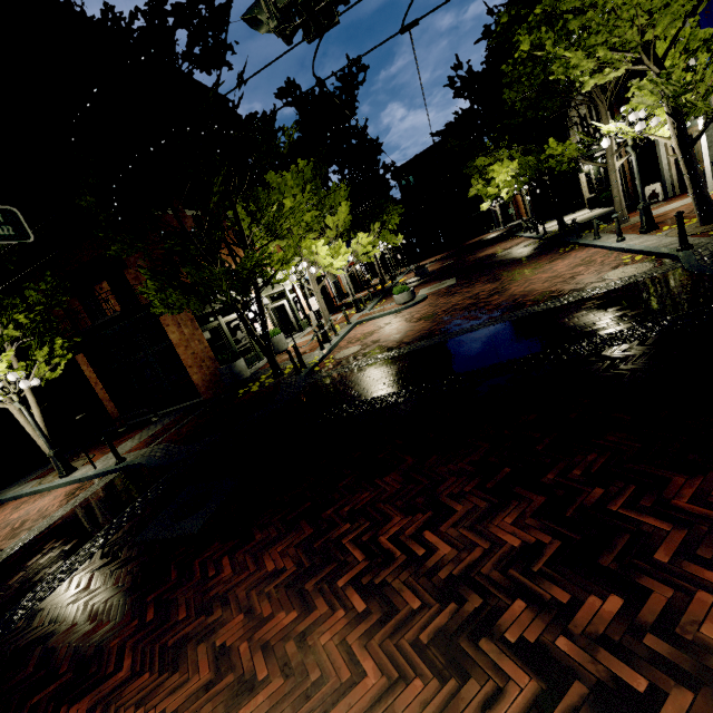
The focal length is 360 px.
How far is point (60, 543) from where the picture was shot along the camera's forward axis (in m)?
6.67

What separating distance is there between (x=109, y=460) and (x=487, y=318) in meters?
11.7

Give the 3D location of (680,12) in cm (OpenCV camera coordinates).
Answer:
(662, -703, 729)

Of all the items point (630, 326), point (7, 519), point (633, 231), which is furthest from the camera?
point (633, 231)

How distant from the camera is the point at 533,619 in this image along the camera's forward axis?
2.40 meters

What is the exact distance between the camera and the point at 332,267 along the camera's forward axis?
16.3 m

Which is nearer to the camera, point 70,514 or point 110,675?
point 110,675

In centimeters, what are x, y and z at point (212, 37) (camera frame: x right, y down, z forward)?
(-379, -838, 936)

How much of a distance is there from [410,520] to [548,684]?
1.74 m

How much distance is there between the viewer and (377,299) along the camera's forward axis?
23.6 metres

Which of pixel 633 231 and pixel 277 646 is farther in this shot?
pixel 633 231

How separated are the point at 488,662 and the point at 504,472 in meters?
1.85

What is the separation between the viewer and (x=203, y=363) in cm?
1354

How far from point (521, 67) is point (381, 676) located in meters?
12.6

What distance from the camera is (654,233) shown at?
10.7m

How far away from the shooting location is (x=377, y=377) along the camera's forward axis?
8.57 meters

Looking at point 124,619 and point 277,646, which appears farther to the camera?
point 124,619

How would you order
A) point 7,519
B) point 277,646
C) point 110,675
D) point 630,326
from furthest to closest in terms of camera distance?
point 7,519, point 630,326, point 110,675, point 277,646

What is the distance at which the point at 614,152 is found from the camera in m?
13.4

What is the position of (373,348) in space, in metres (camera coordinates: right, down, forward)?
(0.56, -0.27, 11.55)

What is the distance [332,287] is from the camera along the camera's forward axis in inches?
1272

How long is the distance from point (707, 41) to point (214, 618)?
14434mm

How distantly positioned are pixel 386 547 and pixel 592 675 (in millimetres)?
1805
